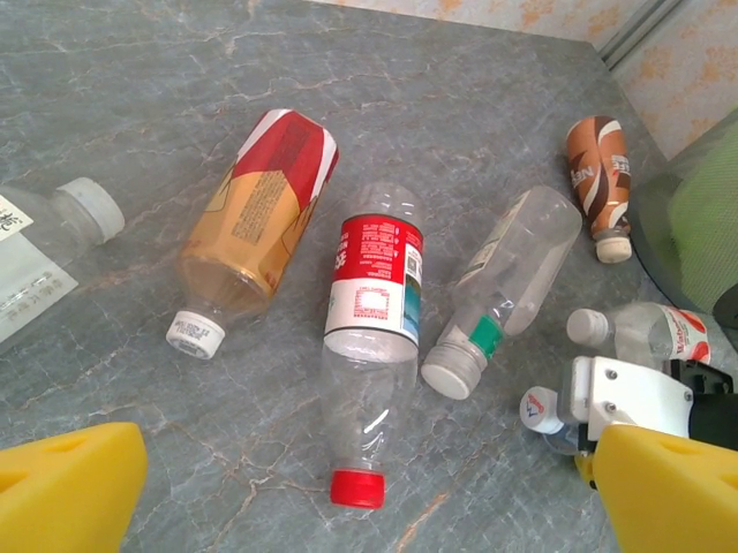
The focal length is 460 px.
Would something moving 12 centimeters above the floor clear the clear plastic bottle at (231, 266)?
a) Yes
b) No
a
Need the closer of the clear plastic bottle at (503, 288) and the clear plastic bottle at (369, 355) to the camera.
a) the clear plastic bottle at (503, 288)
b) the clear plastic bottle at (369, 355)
b
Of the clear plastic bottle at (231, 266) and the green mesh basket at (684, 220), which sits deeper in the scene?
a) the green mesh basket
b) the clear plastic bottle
a
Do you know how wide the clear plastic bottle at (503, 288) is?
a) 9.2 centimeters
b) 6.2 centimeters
b
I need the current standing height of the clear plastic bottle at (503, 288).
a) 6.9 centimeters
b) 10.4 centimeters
a
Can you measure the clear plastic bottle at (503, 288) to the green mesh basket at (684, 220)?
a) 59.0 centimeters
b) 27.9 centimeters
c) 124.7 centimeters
b
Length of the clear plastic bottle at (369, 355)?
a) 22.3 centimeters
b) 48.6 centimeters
a
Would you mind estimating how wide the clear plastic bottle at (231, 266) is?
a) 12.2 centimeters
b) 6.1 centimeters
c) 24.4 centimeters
b
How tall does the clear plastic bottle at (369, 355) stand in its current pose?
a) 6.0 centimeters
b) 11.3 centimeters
a
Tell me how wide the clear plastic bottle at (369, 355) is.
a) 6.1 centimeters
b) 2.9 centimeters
a
